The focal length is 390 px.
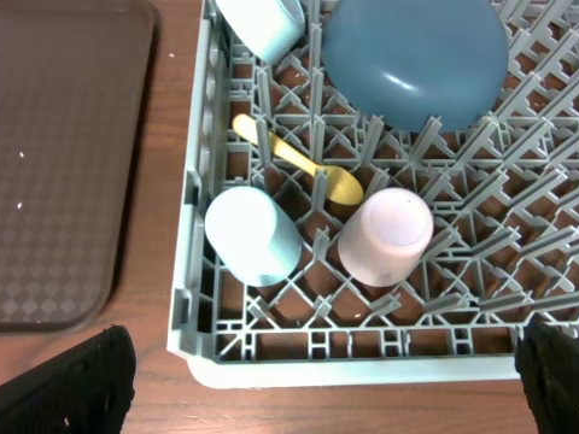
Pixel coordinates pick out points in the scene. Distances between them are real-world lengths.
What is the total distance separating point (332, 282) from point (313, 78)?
19.6 cm

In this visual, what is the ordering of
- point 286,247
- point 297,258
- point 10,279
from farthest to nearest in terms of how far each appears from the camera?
1. point 10,279
2. point 297,258
3. point 286,247

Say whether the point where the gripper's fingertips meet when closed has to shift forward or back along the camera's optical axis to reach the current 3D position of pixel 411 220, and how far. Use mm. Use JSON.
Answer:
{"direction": "forward", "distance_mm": 197}

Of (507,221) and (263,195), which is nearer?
(263,195)

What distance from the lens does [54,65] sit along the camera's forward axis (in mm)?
479

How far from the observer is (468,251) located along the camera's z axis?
38.0 cm

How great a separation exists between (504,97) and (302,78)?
24.1cm

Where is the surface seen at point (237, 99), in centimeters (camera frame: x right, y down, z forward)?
(-5.9, -13.3, 44.8)

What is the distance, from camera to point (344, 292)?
0.38 meters

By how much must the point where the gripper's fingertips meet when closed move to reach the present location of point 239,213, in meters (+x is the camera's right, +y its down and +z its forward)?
(-0.044, -0.037, 0.208)

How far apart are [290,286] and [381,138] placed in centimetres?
18.8

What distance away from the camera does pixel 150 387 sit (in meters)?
0.36

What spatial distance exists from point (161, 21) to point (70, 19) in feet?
0.36

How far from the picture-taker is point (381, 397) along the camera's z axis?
35.4 cm

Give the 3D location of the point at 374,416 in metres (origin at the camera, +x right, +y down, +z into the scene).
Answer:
(0.077, 0.181, 0.348)

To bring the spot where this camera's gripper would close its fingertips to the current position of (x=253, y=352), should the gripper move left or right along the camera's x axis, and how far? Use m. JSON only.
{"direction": "left", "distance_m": 0.039}

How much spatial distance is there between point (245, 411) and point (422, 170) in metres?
0.29

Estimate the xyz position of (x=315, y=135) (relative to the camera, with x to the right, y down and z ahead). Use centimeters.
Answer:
(2.7, -8.3, 40.0)

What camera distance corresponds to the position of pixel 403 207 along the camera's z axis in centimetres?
29.5

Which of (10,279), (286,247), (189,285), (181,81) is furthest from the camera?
(181,81)

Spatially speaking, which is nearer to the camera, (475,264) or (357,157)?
(475,264)

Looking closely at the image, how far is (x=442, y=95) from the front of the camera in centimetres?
35.0

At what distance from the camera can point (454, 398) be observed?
0.35m

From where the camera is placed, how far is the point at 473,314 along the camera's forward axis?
36.2cm

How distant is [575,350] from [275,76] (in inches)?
17.33

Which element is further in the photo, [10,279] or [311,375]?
[10,279]

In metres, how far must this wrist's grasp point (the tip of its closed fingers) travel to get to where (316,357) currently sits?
0.28
